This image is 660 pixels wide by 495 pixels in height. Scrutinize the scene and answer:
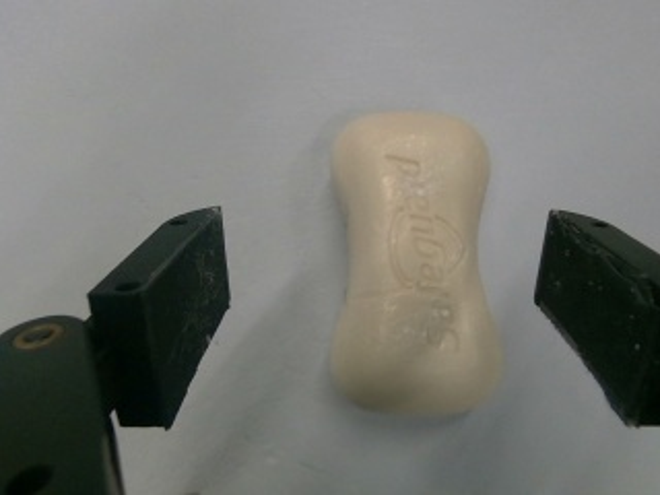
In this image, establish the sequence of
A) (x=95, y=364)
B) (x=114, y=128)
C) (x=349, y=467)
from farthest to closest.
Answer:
(x=114, y=128) → (x=349, y=467) → (x=95, y=364)

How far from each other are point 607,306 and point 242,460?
0.117 m

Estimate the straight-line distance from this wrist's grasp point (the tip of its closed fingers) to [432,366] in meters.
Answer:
0.043

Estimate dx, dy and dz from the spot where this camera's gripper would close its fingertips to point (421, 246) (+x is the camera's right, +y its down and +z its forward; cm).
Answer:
(1.5, 0.4, 1.9)

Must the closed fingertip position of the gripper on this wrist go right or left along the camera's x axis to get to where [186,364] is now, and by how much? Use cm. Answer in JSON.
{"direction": "left", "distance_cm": 3.8}

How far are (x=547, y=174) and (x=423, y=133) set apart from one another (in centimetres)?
6.3

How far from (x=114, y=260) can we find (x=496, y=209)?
13.5cm

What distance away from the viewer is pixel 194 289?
9.0 centimetres

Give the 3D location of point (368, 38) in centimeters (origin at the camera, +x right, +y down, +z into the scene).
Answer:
(1.5, -8.1, 17.2)

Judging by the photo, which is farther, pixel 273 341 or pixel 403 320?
pixel 273 341

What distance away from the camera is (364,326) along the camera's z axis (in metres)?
0.126

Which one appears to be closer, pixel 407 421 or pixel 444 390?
pixel 444 390

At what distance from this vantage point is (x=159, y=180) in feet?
0.528

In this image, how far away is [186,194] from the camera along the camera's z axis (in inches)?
6.30

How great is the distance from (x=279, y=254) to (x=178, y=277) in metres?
0.074

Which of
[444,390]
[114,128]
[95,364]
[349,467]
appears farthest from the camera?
[114,128]

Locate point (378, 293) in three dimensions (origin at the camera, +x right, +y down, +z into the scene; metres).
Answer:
(0.014, 0.013, 0.126)

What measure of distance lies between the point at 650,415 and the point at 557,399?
3.22 inches

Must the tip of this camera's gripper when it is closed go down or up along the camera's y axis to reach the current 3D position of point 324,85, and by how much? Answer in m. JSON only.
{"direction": "up", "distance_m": 0.056}

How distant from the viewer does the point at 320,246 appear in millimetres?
157

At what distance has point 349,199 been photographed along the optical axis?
0.445 ft

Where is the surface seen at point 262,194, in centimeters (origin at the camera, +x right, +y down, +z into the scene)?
(-2.4, -1.9, 16.0)

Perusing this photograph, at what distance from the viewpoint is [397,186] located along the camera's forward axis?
12.9 centimetres

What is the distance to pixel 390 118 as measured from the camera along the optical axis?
0.449ft

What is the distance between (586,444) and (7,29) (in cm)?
25.4

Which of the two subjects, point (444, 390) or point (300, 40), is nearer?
point (444, 390)

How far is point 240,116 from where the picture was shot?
166mm
